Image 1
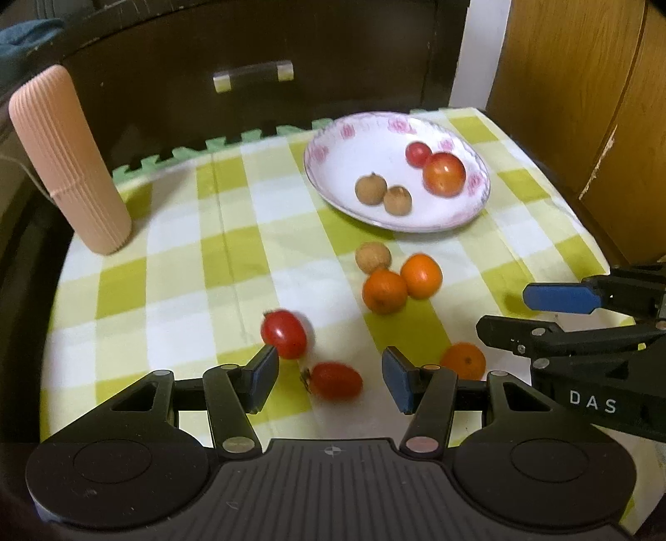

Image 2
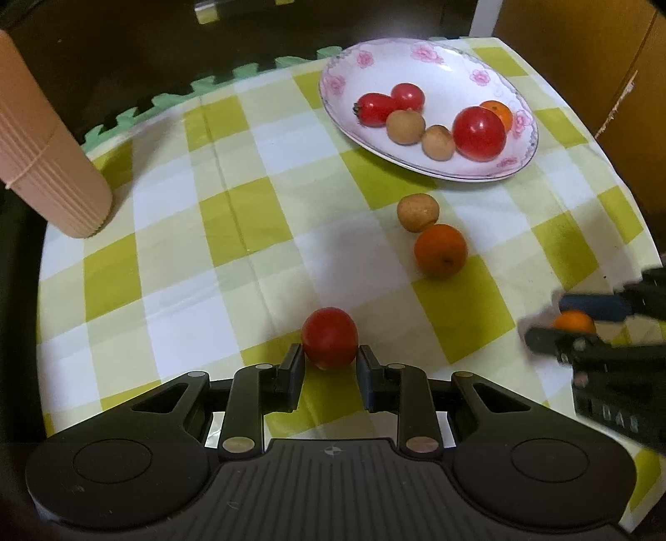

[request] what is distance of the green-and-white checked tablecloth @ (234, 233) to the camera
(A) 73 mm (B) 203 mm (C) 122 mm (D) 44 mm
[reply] (B)
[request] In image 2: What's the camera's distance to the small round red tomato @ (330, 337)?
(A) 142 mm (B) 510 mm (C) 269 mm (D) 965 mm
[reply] (A)
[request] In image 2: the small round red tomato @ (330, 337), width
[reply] 27 mm.
